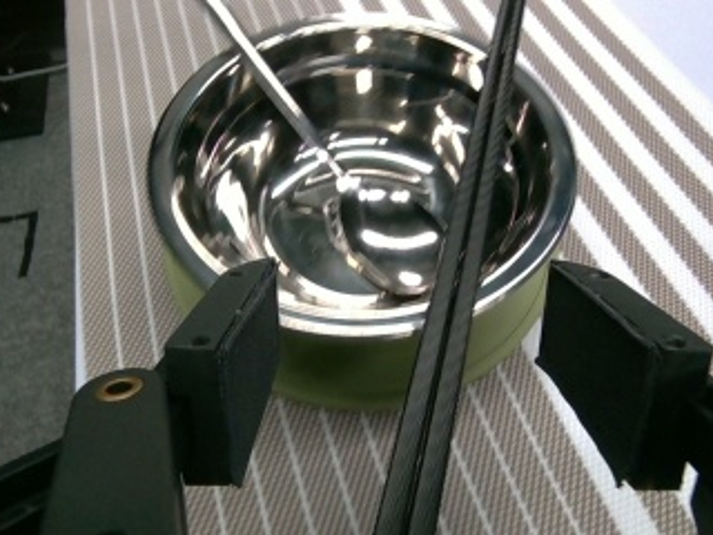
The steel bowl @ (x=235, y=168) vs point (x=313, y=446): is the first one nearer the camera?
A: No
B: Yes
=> A
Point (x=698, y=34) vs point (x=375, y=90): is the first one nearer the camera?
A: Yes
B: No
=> B
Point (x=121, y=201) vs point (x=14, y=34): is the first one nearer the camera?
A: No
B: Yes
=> B
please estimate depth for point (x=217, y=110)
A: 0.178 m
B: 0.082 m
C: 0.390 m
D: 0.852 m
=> A
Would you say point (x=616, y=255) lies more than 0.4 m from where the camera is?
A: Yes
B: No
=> B
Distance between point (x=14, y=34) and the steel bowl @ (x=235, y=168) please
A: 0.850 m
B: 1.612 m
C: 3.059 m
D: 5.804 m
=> B
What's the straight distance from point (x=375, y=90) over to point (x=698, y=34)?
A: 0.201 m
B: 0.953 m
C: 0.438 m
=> A
